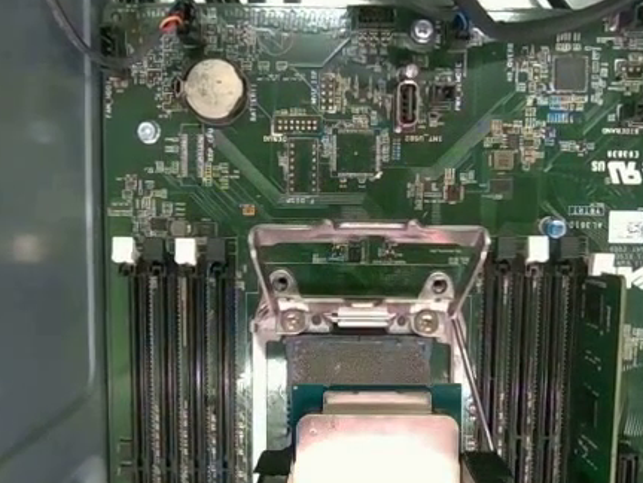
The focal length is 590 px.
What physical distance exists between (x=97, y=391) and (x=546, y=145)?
0.597 feet

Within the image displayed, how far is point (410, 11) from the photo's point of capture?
20.3cm

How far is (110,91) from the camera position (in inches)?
8.23

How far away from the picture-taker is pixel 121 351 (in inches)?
8.40

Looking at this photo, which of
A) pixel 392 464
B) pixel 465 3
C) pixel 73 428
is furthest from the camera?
pixel 73 428

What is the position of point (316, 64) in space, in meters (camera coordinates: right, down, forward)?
(-0.002, -0.061, 0.206)

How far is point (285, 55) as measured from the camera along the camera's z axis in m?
0.21

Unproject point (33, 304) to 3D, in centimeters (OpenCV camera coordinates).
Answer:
(-8.2, 1.8, 17.1)

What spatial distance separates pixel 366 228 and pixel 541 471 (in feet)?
0.36

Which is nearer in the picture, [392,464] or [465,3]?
[392,464]

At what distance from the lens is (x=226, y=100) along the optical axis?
0.20 metres

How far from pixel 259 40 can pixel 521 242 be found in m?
0.11

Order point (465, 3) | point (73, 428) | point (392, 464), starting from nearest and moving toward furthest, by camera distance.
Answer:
point (392, 464) → point (465, 3) → point (73, 428)

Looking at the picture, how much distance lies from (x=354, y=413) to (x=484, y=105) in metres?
0.12

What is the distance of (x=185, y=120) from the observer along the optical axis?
0.21 meters

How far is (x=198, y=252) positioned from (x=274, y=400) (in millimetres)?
60

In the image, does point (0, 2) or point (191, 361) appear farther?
point (191, 361)

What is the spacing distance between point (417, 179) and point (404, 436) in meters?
0.10

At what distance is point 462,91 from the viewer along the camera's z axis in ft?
0.67

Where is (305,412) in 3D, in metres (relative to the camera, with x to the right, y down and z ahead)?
(-0.004, 0.043, 0.150)

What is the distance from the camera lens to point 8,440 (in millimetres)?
159

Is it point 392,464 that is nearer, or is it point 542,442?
point 392,464

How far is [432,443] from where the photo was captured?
0.474ft
